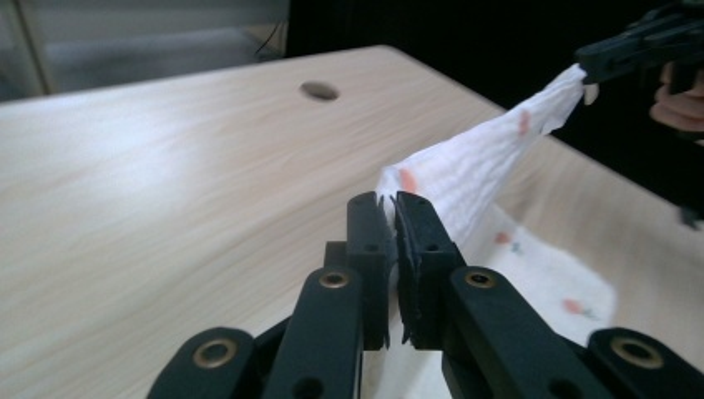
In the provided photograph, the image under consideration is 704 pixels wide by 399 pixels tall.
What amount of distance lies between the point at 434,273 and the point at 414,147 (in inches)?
13.66

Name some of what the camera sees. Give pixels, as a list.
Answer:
- cloth (474, 170)

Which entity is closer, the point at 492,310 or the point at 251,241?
the point at 492,310

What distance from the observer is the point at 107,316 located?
0.196 m

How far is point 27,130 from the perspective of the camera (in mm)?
283

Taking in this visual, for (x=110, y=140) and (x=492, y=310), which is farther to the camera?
(x=110, y=140)

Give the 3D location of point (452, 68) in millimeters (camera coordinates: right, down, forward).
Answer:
(278, -353, 976)

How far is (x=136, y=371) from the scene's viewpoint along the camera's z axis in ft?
0.593

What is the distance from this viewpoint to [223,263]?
0.238 meters

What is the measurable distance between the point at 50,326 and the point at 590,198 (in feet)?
1.670

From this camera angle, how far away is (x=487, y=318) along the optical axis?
2.29 inches

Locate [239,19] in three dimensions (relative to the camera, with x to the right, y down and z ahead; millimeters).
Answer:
(-464, -755, 1502)

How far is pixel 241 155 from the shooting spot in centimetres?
32.5

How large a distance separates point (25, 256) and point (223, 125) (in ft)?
0.617

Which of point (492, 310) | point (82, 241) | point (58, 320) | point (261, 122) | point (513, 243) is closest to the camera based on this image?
point (492, 310)

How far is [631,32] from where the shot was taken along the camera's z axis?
26.1cm

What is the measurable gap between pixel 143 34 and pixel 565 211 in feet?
4.779

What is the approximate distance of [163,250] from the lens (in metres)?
0.235
